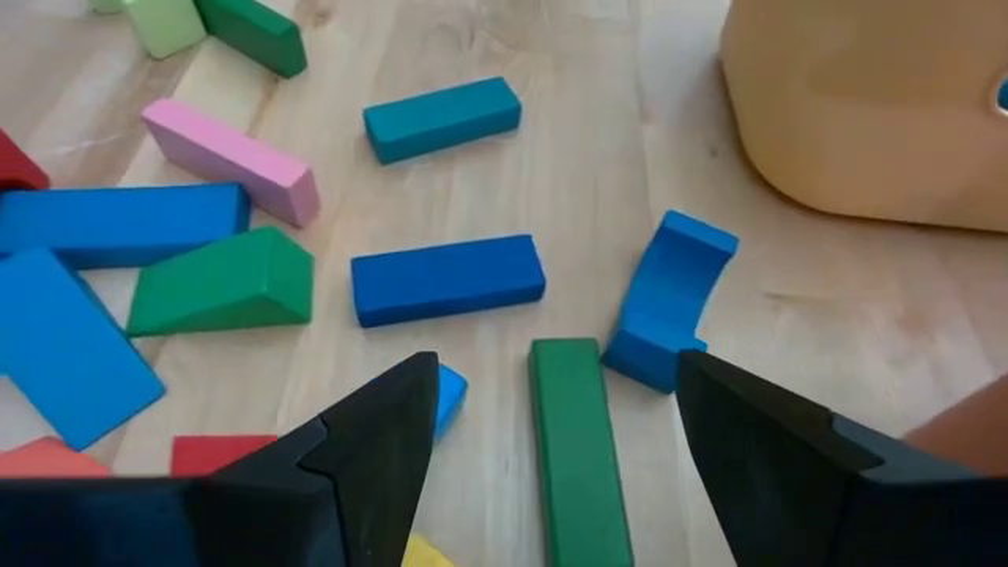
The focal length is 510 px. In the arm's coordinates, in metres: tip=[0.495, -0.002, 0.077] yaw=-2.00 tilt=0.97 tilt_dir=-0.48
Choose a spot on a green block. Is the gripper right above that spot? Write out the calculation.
Green block: pixel (578, 465)
Going straight down, the gripper lands at: (522, 467)
Offset right in the picture ~ 0.016 m
Offset up in the picture ~ -0.003 m
Picture right, in the arm's axes = (cos(yaw), sin(yaw)) = (cos(-2.00), sin(-2.00)) = (-0.416, -0.909)
Picture up, in the arm's axes = (-sin(yaw), cos(yaw)) = (0.909, -0.416)
Move = offset right * picture right + offset up * picture up = 0.016 * (-0.416, -0.909) + (-0.003) * (0.909, -0.416) = (-0.009, -0.013) m
Goal = tip + move = (0.495, -0.002) + (-0.009, -0.013) = (0.486, -0.015) m
Length of the move = sqrt((-0.009)**2 + (-0.013)**2) = 0.016 m
Lined up (within 0.02 m)? 0.016 < 0.02, so yes
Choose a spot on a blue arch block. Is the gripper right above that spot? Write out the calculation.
Blue arch block: pixel (690, 249)
Going straight down, the gripper lands at: (522, 467)
Offset right in the picture ~ 0.063 m
Offset up in the picture ~ 0.075 m
Picture right, in the arm's axes = (cos(yaw), sin(yaw)) = (cos(-2.00), sin(-2.00)) = (-0.416, -0.909)
Picture up, in the arm's axes = (-sin(yaw), cos(yaw)) = (0.909, -0.416)
Move = offset right * picture right + offset up * picture up = 0.063 * (-0.416, -0.909) + 0.075 * (0.909, -0.416) = (0.042, -0.088) m
Goal = tip + move = (0.495, -0.002) + (0.042, -0.088) = (0.537, -0.090) m
Length of the move = sqrt(0.042**2 + (-0.088)**2) = 0.098 m
Lined up (within 0.02 m)? 0.098 >= 0.02, so no
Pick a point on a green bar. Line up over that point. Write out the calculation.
Green bar: pixel (243, 22)
Going straight down, the gripper lands at: (522, 467)
Offset right in the picture ~ -0.136 m
Offset up in the picture ~ 0.196 m
Picture right, in the arm's axes = (cos(yaw), sin(yaw)) = (cos(-2.00), sin(-2.00)) = (-0.416, -0.909)
Picture up, in the arm's axes = (-sin(yaw), cos(yaw)) = (0.909, -0.416)
Move = offset right * picture right + offset up * picture up = -0.136 * (-0.416, -0.909) + 0.196 * (0.909, -0.416) = (0.235, 0.042) m
Goal = tip + move = (0.495, -0.002) + (0.235, 0.042) = (0.730, 0.040) m
Length of the move = sqrt(0.235**2 + 0.042**2) = 0.239 m
Lined up before moving (within 0.02 m)? 0.239 >= 0.02, so no
